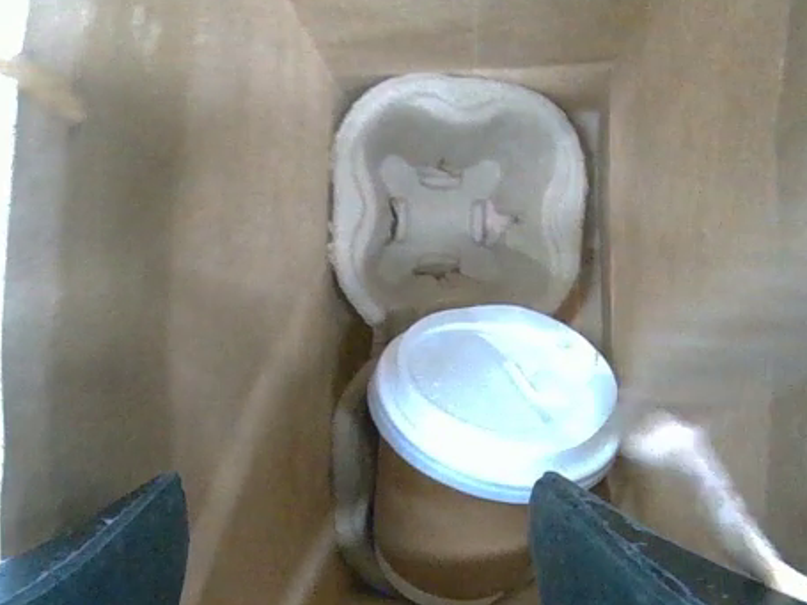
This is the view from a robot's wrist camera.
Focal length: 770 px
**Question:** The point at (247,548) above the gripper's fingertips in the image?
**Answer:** No

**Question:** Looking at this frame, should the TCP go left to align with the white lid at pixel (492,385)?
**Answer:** No

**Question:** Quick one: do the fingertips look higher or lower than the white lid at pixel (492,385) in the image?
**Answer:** Lower

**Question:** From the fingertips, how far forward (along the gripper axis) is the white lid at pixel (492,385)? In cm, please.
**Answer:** 9.0 cm

